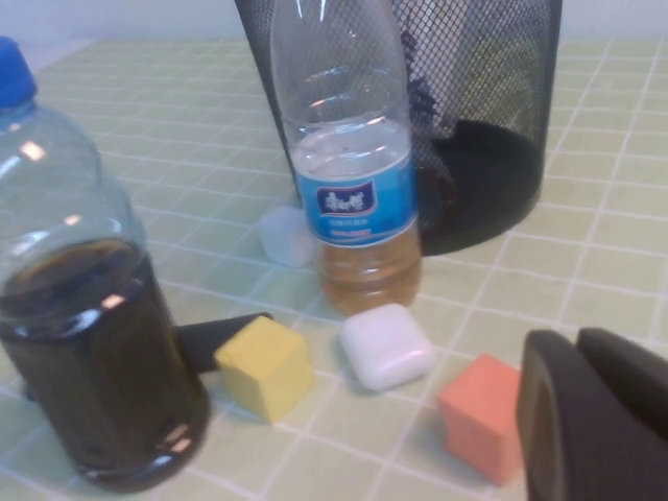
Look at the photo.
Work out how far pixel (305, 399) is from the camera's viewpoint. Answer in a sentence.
The range from the camera to pixel (305, 399) is 0.401 m.
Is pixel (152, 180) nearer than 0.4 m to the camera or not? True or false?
false
